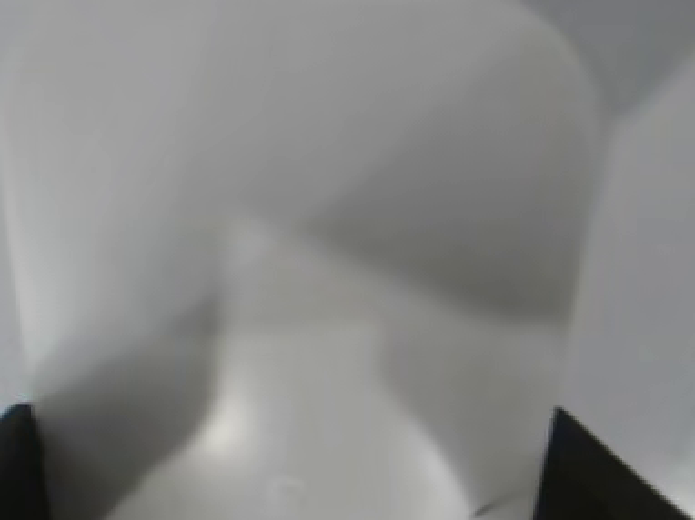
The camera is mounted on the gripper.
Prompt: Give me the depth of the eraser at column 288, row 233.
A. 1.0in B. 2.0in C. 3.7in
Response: C.

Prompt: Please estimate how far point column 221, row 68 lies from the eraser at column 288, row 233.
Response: 0.7in

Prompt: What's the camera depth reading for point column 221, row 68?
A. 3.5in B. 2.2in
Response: A.

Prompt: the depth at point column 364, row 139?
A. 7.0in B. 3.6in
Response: B.

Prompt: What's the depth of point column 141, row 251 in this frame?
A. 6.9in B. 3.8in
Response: B.

